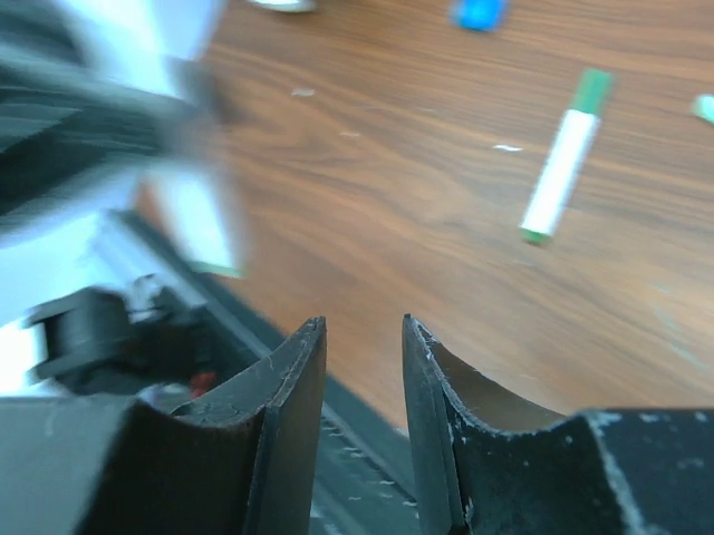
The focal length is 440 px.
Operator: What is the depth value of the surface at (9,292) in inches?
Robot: 22.4 in
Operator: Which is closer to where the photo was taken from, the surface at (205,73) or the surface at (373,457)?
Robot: the surface at (373,457)
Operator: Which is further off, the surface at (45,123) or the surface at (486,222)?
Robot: the surface at (486,222)
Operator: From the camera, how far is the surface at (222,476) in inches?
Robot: 2.1 in
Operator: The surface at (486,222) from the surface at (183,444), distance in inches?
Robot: 12.0 in
